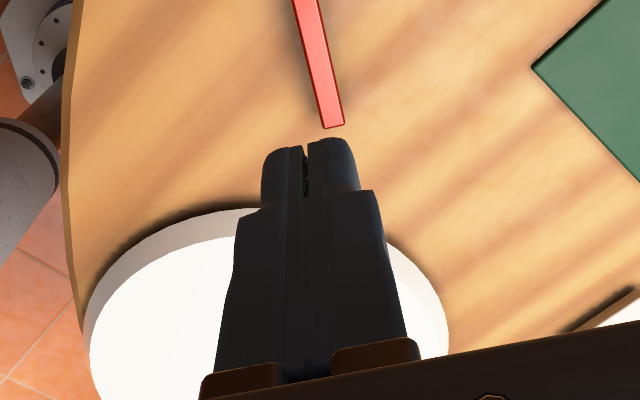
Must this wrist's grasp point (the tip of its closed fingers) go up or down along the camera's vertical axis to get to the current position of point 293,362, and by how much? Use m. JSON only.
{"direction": "down", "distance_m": 0.027}

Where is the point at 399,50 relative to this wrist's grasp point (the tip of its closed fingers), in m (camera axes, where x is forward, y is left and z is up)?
(0.180, -0.047, 0.084)

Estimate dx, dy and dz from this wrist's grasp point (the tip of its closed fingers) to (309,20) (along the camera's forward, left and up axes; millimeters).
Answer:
(148, 5, 91)

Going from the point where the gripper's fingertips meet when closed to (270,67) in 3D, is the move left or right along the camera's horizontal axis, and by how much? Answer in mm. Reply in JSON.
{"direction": "left", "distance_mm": 28}

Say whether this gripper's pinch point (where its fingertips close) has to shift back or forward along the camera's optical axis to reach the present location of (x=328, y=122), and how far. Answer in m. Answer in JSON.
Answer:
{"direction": "forward", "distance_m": 0.179}

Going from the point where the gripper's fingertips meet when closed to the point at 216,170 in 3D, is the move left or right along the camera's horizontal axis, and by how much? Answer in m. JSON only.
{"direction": "left", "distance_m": 0.066}

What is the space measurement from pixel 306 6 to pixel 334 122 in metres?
0.07

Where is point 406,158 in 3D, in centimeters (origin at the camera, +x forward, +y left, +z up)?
(37.0, -5.6, 2.7)

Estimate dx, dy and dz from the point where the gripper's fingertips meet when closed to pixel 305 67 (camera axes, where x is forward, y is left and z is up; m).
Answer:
(0.183, 0.008, 0.075)

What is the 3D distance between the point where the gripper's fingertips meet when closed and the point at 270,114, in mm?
206

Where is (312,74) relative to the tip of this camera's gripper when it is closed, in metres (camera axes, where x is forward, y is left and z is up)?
(0.164, 0.003, 0.066)

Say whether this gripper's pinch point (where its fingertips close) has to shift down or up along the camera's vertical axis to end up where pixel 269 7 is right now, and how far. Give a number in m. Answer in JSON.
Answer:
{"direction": "up", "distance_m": 0.104}

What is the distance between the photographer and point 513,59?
33.8cm

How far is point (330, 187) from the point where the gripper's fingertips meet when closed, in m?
0.03

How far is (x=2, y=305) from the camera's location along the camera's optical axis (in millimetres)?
1393

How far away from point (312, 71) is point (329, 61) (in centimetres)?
1.1

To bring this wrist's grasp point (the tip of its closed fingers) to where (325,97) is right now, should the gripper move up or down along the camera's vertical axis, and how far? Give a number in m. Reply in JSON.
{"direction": "up", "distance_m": 0.055}

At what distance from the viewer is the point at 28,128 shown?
0.66m

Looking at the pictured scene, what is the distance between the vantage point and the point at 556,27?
0.33 metres
